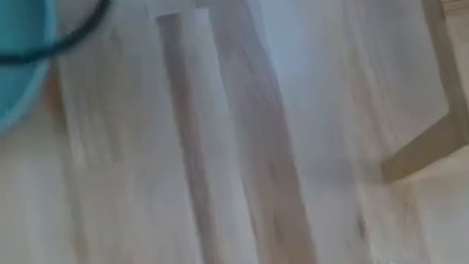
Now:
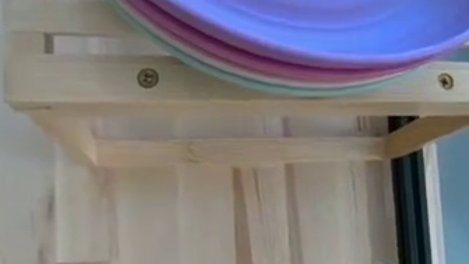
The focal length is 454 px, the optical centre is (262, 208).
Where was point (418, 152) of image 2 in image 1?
out of view
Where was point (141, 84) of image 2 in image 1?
out of view
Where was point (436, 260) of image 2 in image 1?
out of view
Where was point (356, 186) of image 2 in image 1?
out of view
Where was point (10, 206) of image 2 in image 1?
[327, 234]
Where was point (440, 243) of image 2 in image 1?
out of view
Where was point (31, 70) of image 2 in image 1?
out of view
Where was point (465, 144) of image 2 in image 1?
out of view
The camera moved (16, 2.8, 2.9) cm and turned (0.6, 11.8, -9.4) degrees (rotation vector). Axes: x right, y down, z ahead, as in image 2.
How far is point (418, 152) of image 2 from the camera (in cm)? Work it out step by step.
Same point in image 1: out of view, so can't triangulate
Depth by eye ~ 38.5 cm
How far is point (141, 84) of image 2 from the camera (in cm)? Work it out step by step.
Same point in image 1: out of view, so can't triangulate
Depth by eye ~ 19.1 cm
